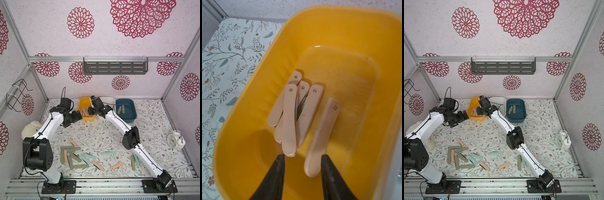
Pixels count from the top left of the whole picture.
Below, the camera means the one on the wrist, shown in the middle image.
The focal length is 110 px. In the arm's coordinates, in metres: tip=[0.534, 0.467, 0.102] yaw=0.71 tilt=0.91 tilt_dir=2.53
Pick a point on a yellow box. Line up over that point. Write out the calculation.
Yellow box: pixel (317, 11)
Where the gripper would land: (317, 157)
Offset right in the image ≈ 0.019 m
Offset up in the image ≈ 0.179 m
Image right, in the arm's axes = (cos(yaw), sin(yaw)) = (cos(0.71), sin(0.71)) = (0.758, 0.652)
Image up, in the arm's axes = (-sin(yaw), cos(yaw)) = (-0.652, 0.758)
Move = offset right × image right + offset up × image up = 0.019 × (0.758, 0.652) + 0.179 × (-0.652, 0.758) = (-0.102, 0.148) m
Goal = tip + move = (0.534, 0.467) + (-0.102, 0.148) = (0.432, 0.615) m
Length of the move = √((-0.102)² + 0.148²) = 0.180 m
Lined up before the move (within 0.02 m)? 0.180 ≥ 0.02, so no
